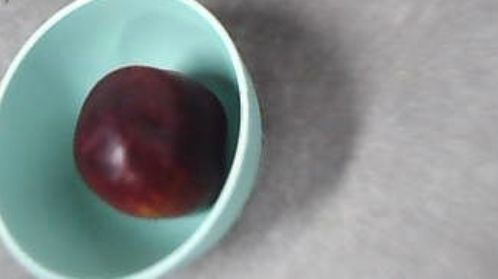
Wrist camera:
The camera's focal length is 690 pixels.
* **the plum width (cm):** 6
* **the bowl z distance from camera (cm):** 29
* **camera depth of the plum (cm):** 25
